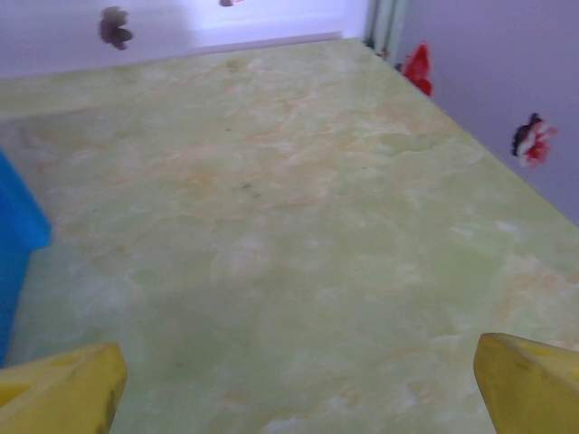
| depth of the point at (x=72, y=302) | 176 millimeters |
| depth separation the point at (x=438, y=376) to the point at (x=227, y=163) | 98 millimeters |
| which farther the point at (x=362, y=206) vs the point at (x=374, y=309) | the point at (x=362, y=206) |
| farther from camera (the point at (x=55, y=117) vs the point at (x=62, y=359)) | the point at (x=55, y=117) |
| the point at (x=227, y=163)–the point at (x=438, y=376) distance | 184 millimeters |
